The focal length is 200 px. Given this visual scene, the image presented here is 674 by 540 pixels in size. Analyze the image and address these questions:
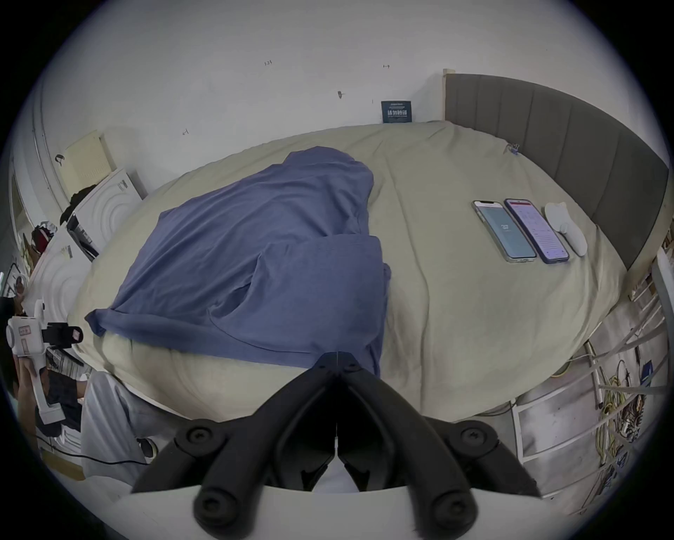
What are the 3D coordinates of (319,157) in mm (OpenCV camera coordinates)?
(-44, -276, 439)

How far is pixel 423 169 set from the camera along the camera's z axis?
0.39m

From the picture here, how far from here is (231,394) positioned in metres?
0.17

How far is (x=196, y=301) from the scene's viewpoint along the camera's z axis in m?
0.24

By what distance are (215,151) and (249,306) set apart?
1283 mm

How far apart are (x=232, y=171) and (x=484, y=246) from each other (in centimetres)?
77.5

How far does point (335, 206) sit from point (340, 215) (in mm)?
27

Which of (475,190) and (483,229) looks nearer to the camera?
(483,229)

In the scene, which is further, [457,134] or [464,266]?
[457,134]

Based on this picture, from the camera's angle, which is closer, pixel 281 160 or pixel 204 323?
pixel 204 323

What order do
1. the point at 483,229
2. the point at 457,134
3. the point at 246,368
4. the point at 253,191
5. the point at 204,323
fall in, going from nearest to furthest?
the point at 246,368, the point at 204,323, the point at 483,229, the point at 253,191, the point at 457,134

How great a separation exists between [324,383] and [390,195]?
340 mm

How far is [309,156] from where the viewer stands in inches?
17.65

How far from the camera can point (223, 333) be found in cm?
20.1

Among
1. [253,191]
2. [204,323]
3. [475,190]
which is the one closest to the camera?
[204,323]

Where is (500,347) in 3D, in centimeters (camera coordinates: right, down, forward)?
(17.5, 8.3, 15.5)

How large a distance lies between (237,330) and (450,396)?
9.02 inches

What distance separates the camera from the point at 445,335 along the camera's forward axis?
7.04 inches

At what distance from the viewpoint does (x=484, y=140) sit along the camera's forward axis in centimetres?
46.9

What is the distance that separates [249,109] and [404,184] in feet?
3.49

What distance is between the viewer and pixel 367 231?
28.9cm

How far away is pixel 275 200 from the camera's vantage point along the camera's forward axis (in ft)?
1.20

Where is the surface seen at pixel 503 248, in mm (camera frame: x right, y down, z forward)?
(248, -33, 228)
